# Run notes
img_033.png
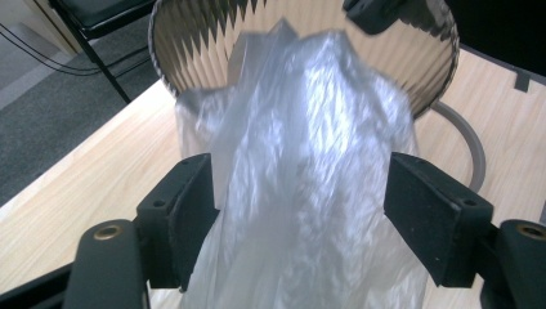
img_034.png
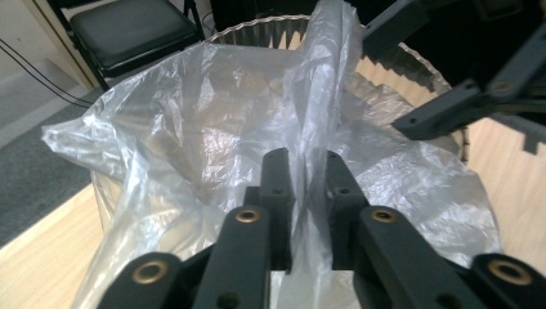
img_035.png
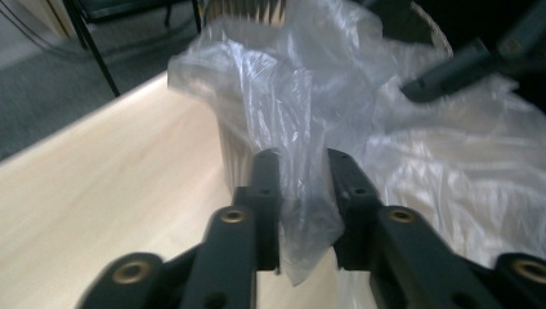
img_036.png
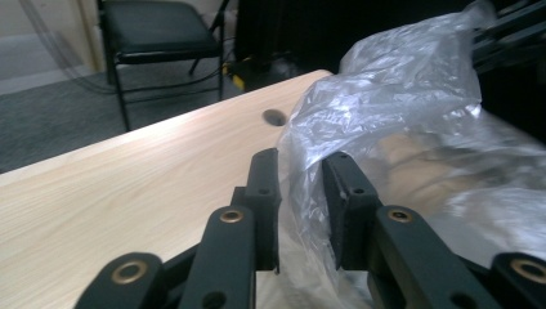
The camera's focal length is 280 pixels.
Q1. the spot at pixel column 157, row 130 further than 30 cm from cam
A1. Yes.

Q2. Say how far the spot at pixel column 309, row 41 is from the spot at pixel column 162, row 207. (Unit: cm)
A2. Approximately 151.7 cm.

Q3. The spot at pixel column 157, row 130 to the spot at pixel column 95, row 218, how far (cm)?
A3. Approximately 16.9 cm.

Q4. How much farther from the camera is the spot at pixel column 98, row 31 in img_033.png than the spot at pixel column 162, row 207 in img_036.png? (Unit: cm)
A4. 56.8 cm.

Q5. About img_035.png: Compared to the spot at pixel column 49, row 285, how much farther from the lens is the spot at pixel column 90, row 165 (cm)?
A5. Approximately 7.9 cm.

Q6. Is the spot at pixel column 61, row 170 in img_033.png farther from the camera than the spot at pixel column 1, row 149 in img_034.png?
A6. No.

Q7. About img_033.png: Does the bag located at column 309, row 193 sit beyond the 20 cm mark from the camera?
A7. No.

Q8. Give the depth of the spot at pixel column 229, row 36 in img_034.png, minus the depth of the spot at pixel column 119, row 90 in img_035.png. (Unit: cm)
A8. -103.7 cm.

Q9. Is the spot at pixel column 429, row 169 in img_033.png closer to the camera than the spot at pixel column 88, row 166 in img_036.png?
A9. Yes.

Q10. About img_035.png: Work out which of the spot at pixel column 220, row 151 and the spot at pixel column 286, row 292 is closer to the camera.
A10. The spot at pixel column 286, row 292.

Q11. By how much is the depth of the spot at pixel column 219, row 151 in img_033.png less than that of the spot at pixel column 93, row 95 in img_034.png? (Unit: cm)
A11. 131.7 cm.

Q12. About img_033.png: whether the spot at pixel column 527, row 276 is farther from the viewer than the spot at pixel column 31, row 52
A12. No.

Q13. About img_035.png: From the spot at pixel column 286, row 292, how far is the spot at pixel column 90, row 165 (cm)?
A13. Approximately 32.3 cm.

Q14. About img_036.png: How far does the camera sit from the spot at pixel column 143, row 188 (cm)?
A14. Approximately 39.2 cm.

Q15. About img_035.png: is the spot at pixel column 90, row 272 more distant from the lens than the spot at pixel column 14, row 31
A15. No.

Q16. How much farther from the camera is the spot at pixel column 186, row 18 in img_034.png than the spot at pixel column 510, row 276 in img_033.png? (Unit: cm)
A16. 107.4 cm.

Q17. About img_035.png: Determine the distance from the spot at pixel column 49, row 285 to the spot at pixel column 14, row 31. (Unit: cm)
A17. Approximately 150.7 cm.

